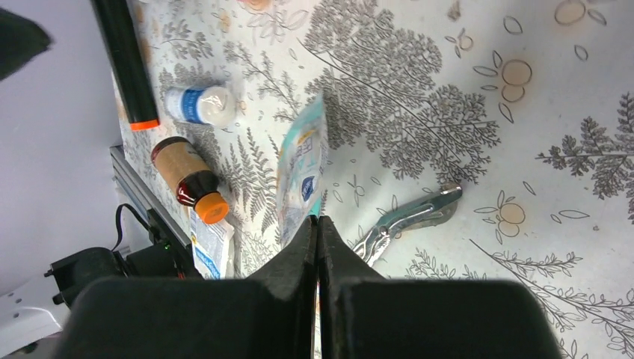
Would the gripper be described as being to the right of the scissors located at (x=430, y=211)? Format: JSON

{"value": false}

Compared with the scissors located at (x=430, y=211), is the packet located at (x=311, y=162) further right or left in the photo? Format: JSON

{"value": "left"}

